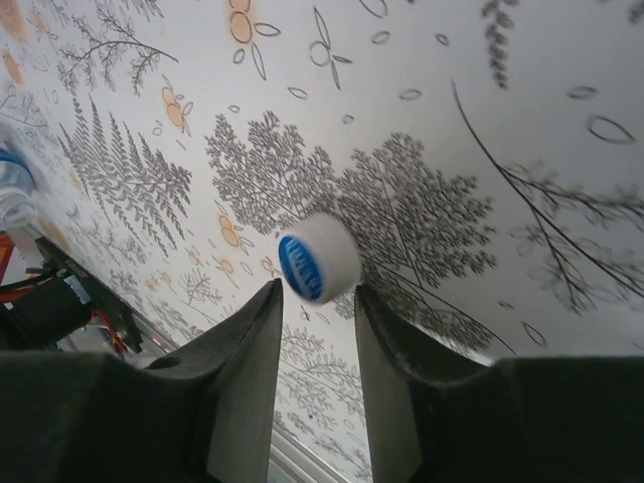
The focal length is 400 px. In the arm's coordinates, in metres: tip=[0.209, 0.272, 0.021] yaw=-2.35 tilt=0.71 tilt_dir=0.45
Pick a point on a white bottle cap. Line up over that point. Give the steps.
White bottle cap: pixel (319, 270)
Spot straight below the gripper: (319, 290)
Error right in the image: about 0.006 m
Error up in the image: about 0.018 m
Image right, in the arm's axes = (cos(yaw), sin(yaw)) = (cos(-2.35), sin(-2.35)) = (-0.703, -0.711)
Image up, in the arm's axes = (-sin(yaw), cos(yaw)) = (0.711, -0.703)
Move = error right * image right + error up * image up = 0.006 * (-0.703, -0.711) + 0.018 * (0.711, -0.703) = (0.009, -0.017) m
Goal = tip + move = (0.209, 0.272) + (0.009, -0.017) = (0.218, 0.255) m
Length of the move = sqrt(0.009^2 + (-0.017)^2) = 0.019 m
Lined up to begin with (within 0.02 m)? 0.019 < 0.02, so yes
